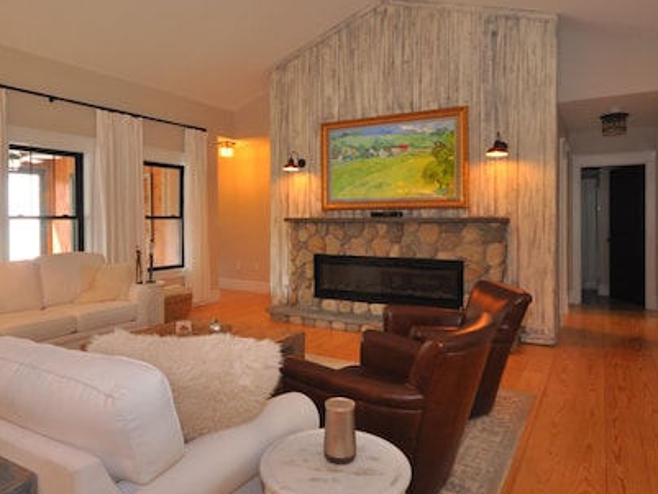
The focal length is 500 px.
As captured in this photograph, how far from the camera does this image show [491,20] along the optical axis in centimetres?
496

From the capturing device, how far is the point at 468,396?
2140mm

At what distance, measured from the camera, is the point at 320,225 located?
5.94 metres

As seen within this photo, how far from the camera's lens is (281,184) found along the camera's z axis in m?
6.28

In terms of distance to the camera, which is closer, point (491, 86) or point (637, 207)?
point (491, 86)

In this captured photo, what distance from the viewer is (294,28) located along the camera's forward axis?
18.2 ft

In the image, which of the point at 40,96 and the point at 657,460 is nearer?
the point at 657,460

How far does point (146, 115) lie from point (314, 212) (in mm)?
2435

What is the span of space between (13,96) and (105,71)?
109 centimetres

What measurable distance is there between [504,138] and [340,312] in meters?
2.57

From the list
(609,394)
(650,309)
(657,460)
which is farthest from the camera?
(650,309)

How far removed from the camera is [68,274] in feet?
14.4

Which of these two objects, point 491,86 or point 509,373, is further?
point 491,86

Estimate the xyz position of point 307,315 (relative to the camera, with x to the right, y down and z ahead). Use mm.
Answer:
(-256, 778, 5722)

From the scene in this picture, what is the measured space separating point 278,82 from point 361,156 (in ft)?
5.18

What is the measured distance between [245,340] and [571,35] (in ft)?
16.5

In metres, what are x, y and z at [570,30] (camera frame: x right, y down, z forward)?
(2.38, -2.16, 5.00)

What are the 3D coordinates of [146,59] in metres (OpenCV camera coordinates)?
(-2.06, -2.12, 5.41)

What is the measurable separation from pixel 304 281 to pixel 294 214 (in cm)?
86

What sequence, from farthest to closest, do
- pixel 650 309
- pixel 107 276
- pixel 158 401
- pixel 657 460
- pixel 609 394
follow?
pixel 650 309, pixel 107 276, pixel 609 394, pixel 657 460, pixel 158 401

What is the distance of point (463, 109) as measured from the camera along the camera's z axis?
16.7ft

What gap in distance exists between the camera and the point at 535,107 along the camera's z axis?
16.0 feet

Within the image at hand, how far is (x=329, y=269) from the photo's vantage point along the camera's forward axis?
19.6ft
